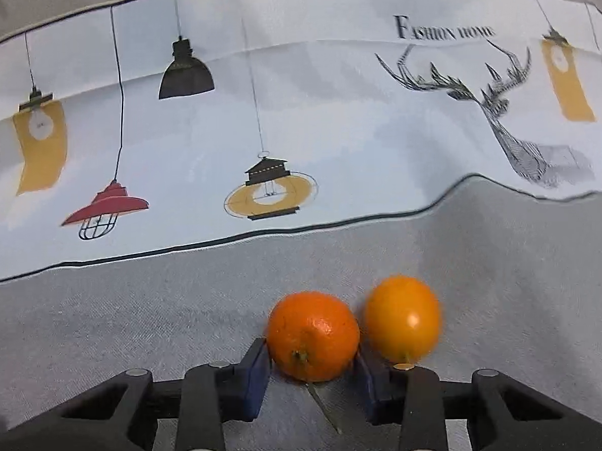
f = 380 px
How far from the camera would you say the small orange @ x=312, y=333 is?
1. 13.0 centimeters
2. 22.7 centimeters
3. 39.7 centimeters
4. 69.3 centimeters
1
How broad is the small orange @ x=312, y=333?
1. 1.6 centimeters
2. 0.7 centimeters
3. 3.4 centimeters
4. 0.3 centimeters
3
